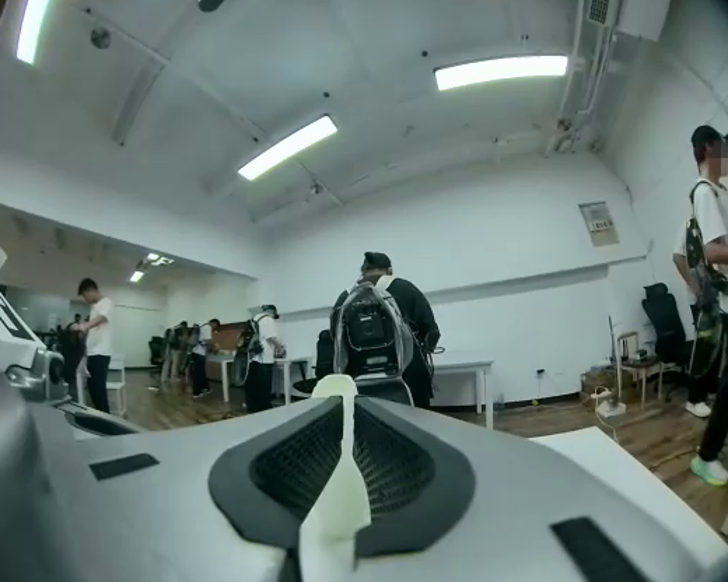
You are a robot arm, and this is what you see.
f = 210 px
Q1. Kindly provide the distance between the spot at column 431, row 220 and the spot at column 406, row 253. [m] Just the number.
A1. 0.55

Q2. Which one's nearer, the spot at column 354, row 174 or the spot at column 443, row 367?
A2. spot at column 443, row 367

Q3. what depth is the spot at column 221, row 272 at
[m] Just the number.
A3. 2.90

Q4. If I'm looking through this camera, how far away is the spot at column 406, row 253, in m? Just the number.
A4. 2.69

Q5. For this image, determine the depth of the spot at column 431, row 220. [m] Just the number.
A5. 2.61

